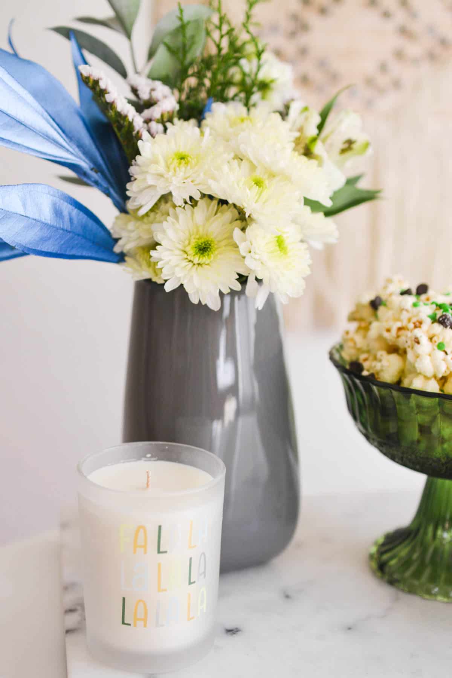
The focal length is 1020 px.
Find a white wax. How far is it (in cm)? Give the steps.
Location: (156, 476)
Edges: (89, 476), (211, 477)
Size in pixels = sqrt((211 - 89)^2 + (477 - 476)^2) = 122 px
Actual size: about 6.9 cm
Distance from the camera = focal length * actual size / size in pixels = 1020 * 6.9 / 122 = 57.7 cm
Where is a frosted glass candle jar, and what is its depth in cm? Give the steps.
Location: (151, 552)
Edges: (147, 672), (153, 443)
Size in pixels = sqrt((153 - 147)^2 + (672 - 443)^2) = 229 px
Actual size: about 12.4 cm
Distance from the camera = focal length * actual size / size in pixels = 1020 * 12.4 / 229 = 55.2 cm
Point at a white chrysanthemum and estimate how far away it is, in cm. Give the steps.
Location: (200, 251)
Edges: (198, 202), (210, 308)
Size in pixels = sqrt((210 - 198)^2 + (308 - 202)^2) = 107 px
Actual size: about 6.0 cm
Distance from the camera = focal length * actual size / size in pixels = 1020 * 6.0 / 107 = 57.2 cm
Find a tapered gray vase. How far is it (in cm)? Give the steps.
Location: (219, 406)
Edges: (158, 284), (282, 549)
Size in pixels = sqrt((282 - 158)^2 + (549 - 284)^2) = 293 px
Actual size: about 18.2 cm
Distance from the camera = focal length * actual size / size in pixels = 1020 * 18.2 / 293 = 63.4 cm
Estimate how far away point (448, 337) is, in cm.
58.7
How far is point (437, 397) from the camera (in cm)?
57.8
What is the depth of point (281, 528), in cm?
66.5
